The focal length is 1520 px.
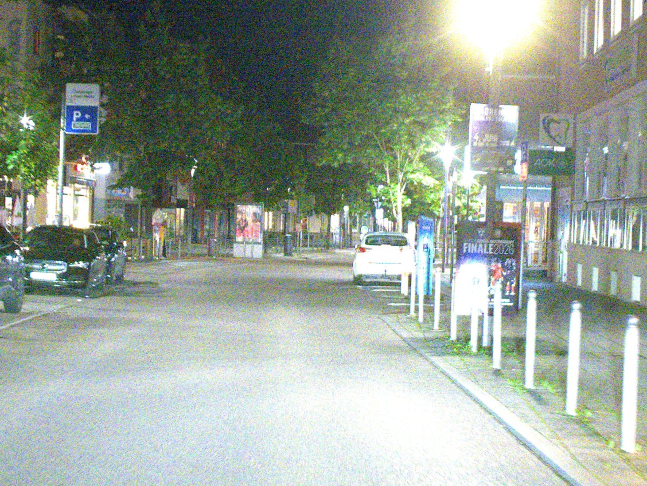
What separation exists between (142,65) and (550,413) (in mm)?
45946

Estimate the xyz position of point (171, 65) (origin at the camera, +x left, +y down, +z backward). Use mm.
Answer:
(5698, -6595, -56839)

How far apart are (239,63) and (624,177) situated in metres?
39.4

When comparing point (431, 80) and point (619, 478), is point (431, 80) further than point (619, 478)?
Yes

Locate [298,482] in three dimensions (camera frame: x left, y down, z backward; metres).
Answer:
(0.15, 1.42, -9.06)

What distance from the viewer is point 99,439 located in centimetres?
1062

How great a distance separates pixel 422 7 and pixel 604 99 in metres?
19.7

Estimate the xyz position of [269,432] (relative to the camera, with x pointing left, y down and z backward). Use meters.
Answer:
(0.40, 1.40, -11.27)

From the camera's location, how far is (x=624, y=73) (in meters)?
35.0

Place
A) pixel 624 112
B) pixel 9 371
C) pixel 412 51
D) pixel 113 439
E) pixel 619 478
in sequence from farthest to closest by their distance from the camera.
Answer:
pixel 412 51 > pixel 624 112 > pixel 9 371 > pixel 113 439 > pixel 619 478

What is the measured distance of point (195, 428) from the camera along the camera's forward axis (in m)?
11.4

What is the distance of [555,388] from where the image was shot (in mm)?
14420

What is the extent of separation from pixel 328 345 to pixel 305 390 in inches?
239

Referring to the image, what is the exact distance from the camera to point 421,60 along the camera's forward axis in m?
57.7

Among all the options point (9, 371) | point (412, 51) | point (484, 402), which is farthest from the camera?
point (412, 51)

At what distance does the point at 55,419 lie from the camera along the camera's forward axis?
11.6 metres

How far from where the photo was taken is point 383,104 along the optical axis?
187ft

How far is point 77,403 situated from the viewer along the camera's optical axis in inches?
499

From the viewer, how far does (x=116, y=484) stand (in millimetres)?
8845

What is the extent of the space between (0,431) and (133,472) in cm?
201

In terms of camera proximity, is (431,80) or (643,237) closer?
(643,237)

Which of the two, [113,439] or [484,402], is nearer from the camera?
[113,439]

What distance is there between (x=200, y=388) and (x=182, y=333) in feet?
24.1
